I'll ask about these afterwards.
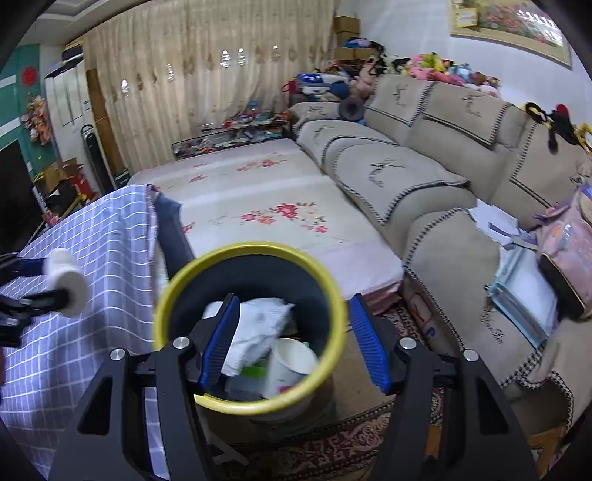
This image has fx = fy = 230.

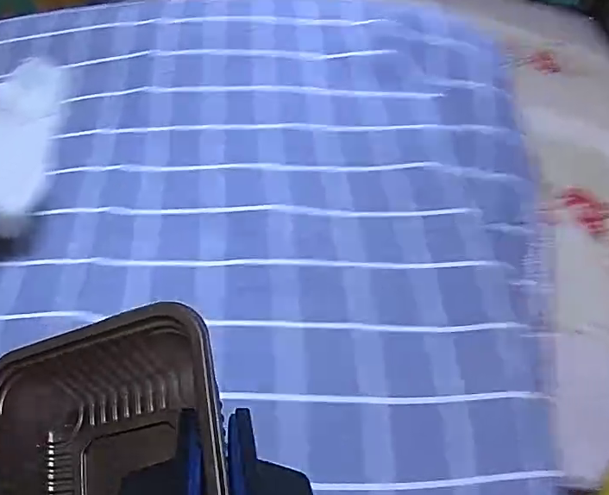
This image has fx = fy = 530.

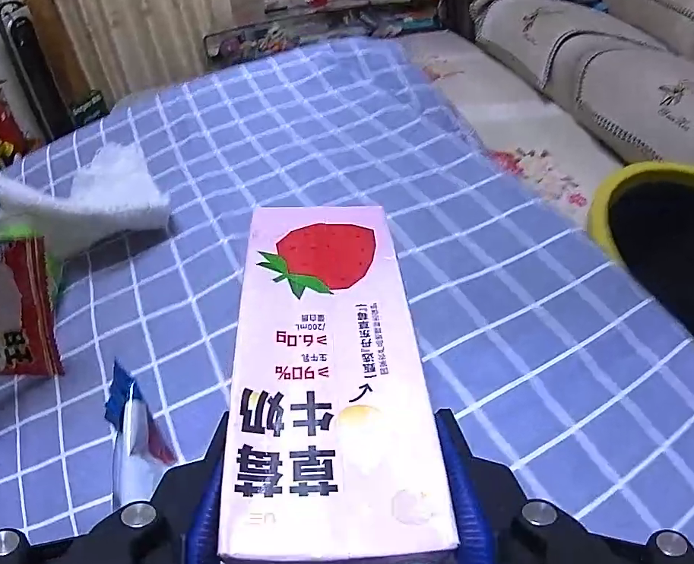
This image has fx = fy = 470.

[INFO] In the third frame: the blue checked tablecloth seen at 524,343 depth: 0.17 m.
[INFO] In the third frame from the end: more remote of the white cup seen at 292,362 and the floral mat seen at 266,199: The floral mat.
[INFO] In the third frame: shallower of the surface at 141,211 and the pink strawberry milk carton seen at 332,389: The pink strawberry milk carton seen at 332,389.
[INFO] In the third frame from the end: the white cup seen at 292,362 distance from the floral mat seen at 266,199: 1.11 m.
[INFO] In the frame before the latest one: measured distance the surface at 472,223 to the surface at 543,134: 1.16 m.
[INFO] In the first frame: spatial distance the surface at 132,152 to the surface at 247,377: 2.87 m.
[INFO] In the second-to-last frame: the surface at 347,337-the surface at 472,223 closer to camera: The surface at 347,337.
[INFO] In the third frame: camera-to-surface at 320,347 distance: 0.12 m.
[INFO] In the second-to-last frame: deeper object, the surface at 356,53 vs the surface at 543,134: The surface at 543,134.
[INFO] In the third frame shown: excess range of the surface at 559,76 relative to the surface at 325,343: 1.18 m.
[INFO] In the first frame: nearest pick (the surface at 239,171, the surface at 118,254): The surface at 118,254.
